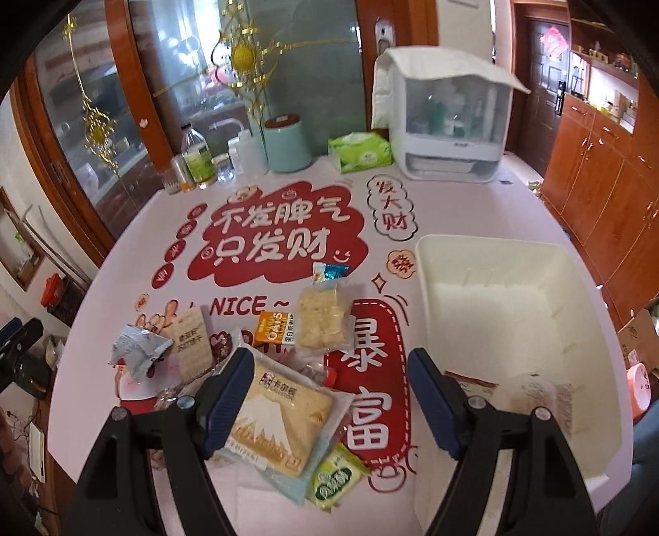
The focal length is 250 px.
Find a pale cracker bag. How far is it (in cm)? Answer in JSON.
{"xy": [323, 317], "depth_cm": 25.6}
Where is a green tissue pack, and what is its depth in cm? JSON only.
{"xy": [360, 150], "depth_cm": 49.0}
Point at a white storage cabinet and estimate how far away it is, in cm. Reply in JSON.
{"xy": [447, 119], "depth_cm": 37.2}
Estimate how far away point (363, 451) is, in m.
0.209
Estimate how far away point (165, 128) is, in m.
0.519
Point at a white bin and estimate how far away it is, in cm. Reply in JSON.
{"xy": [510, 264], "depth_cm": 26.8}
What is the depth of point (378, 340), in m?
0.284
